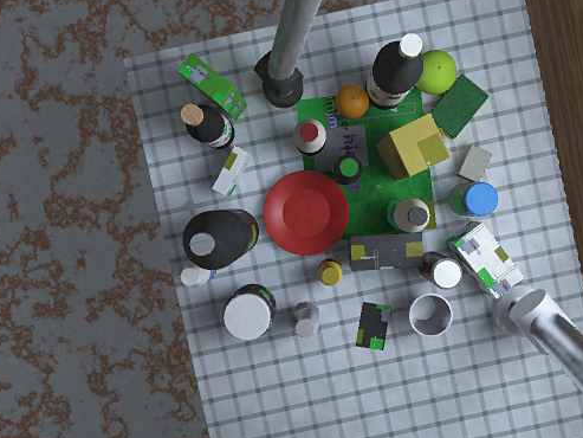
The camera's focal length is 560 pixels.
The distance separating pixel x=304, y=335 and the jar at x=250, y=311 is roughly 4 inches.
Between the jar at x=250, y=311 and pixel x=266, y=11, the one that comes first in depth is the jar at x=250, y=311.
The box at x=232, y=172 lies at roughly 39 inches from the camera.
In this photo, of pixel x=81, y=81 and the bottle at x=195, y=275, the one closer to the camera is the bottle at x=195, y=275.
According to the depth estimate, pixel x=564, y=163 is 47 inches from the camera.
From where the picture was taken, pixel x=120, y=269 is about 80 inches away.
